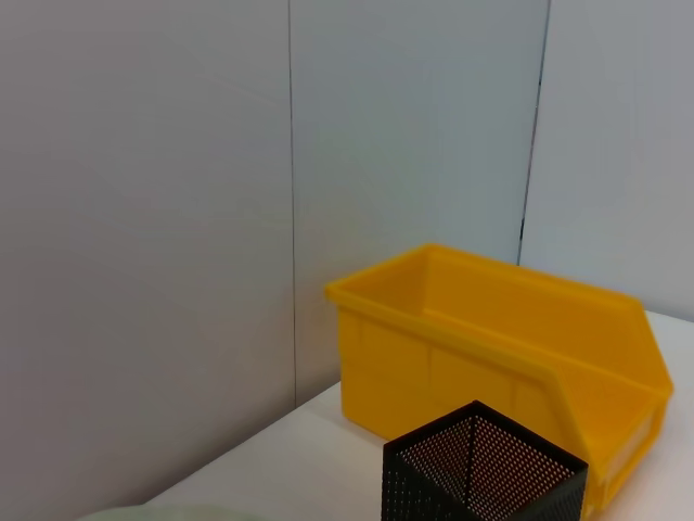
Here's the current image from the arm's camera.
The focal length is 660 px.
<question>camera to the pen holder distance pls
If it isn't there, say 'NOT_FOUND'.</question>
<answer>37.6 centimeters.</answer>
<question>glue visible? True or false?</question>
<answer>False.</answer>
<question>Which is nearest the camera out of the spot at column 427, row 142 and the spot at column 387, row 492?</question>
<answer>The spot at column 387, row 492.</answer>
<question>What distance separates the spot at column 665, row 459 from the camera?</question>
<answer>50.2 centimeters.</answer>
